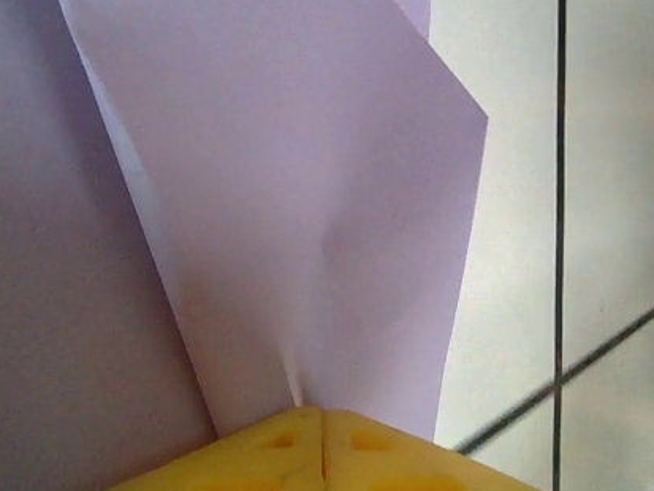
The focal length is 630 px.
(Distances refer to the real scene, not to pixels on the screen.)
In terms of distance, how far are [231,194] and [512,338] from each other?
0.086 m

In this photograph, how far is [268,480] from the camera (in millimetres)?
72

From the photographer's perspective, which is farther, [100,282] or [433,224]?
[433,224]

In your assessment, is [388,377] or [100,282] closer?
[100,282]

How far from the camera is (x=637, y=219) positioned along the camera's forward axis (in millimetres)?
184

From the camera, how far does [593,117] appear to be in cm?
15.6

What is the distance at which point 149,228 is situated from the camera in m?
0.073

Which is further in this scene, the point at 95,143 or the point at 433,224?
the point at 433,224

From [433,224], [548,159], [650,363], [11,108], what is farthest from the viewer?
[650,363]

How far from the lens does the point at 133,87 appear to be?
6.8 cm

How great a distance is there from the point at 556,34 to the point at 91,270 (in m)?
0.115

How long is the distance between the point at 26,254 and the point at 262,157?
30mm

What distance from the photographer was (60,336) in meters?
0.069

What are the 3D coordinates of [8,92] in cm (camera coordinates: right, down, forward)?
(-3.2, -1.6, 6.2)

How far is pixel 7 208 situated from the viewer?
2.49 inches

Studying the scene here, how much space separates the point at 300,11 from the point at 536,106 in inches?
2.91

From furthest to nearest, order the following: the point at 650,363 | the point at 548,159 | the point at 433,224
the point at 650,363, the point at 548,159, the point at 433,224

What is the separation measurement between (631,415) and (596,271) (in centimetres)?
6.0

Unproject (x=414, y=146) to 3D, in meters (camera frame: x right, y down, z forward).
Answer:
(0.014, -0.016, 0.098)

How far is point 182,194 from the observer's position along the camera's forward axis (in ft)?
0.243

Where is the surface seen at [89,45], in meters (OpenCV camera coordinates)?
(-0.025, -0.021, 0.064)

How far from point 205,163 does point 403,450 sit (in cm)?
4.3

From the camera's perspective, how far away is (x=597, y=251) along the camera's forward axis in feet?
0.547
